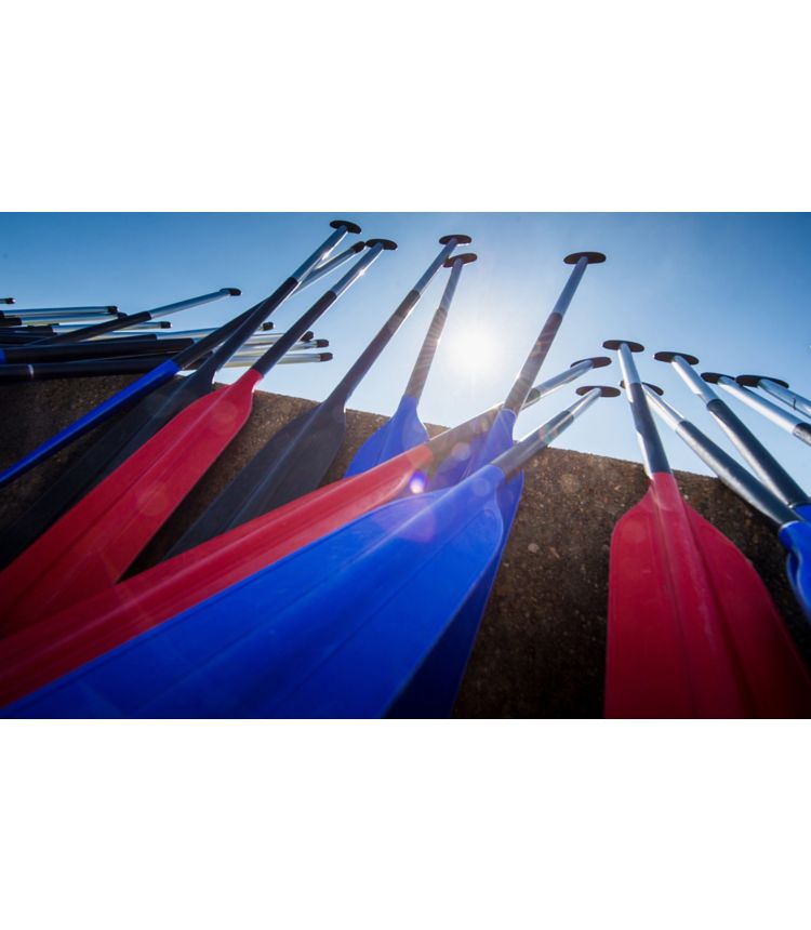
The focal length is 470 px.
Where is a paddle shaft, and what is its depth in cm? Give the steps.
Pixel: (140, 318)
Endpoints: (42, 344), (237, 290)
Size in pixels = √((237 - 42)² + (344 - 290)²) = 202 px
Real size ≈ 82.8 cm
Distance from the camera = focal length · real size / size in pixels = 470 · 82.8 / 202 = 192.7 cm
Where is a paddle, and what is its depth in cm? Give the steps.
Pixel: (510, 495)
Endpoints: (420, 713), (569, 255)
Size in pixels = √((569 - 420)² + (713 - 255)²) = 482 px
Real size ≈ 96.5 cm
Distance from the camera = focal length · real size / size in pixels = 470 · 96.5 / 482 = 94.1 cm
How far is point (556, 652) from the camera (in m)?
0.743
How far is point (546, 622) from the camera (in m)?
0.775
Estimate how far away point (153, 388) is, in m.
1.207
